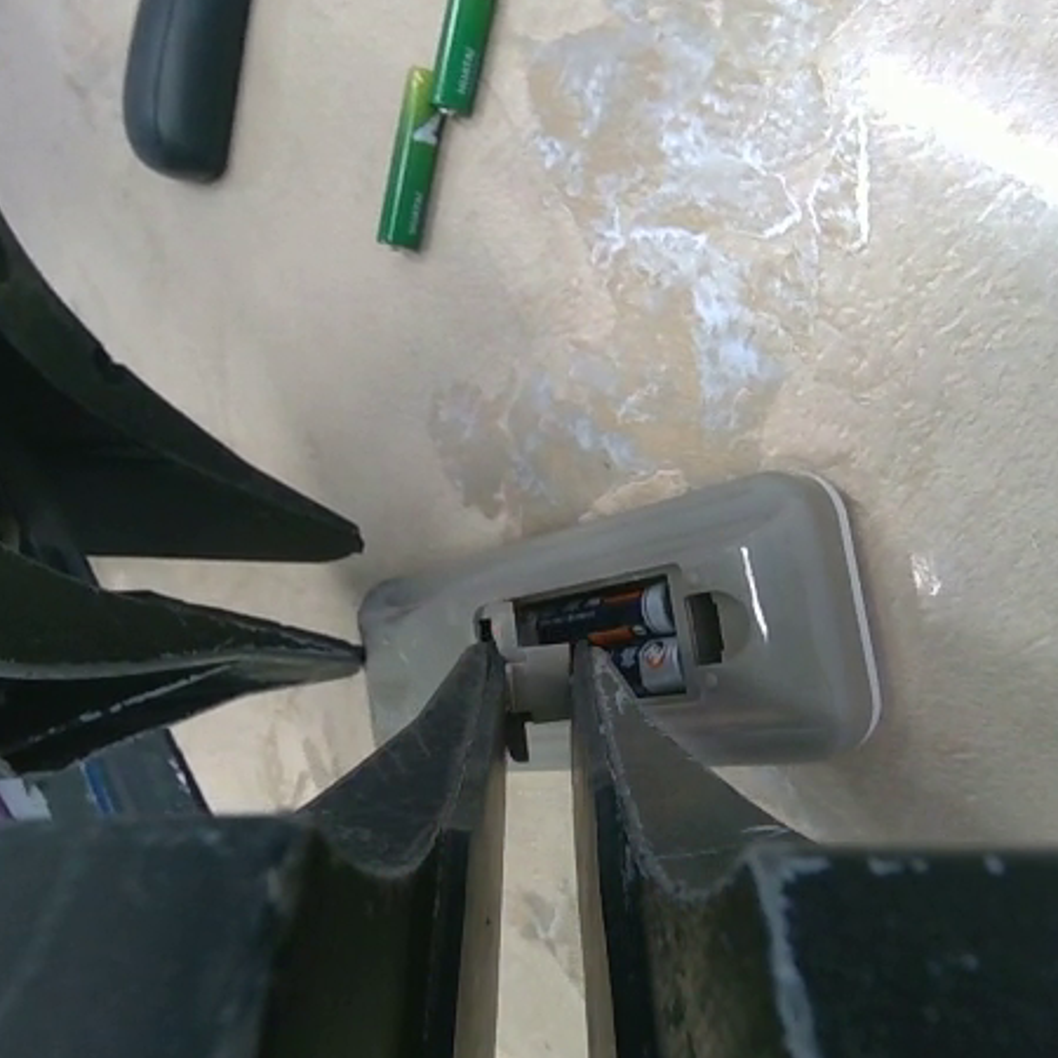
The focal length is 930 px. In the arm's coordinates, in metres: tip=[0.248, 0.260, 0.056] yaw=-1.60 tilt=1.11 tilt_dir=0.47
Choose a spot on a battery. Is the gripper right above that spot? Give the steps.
Battery: at (419, 128)
Spot straight below the gripper: (541, 666)
Gap right in the image ≈ -0.076 m
Gap up in the image ≈ 0.126 m
Image right, in the arm's axes = (cos(yaw), sin(yaw)) = (cos(-1.60), sin(-1.60)) = (-0.029, -1.000)
Image up, in the arm's axes = (-sin(yaw), cos(yaw)) = (1.000, -0.029)
Move = gap right × image right + gap up × image up = -0.076 × (-0.029, -1.000) + 0.126 × (1.000, -0.029) = (0.128, 0.072) m
New position = tip + move = (0.248, 0.260) + (0.128, 0.072) = (0.376, 0.332) m
Distance to move = √(0.128² + 0.072²) = 0.147 m
Lined up (within 0.02 m)? 0.147 ≥ 0.02, so no
